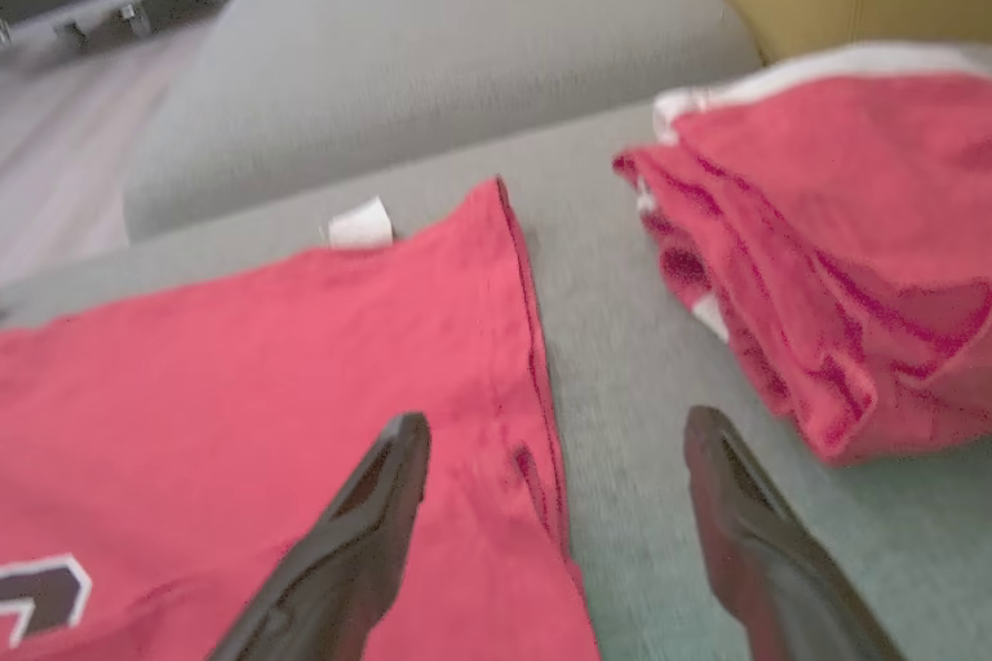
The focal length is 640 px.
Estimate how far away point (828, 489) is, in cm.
16.0
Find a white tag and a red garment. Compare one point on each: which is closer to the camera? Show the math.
White tag: at (359, 229), depth ≈ 27.8 cm
Red garment: at (84, 471), depth ≈ 20.4 cm
Comparison: 20.4 < 27.8
Answer: red garment
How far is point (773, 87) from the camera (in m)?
0.209
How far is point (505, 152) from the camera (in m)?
0.334
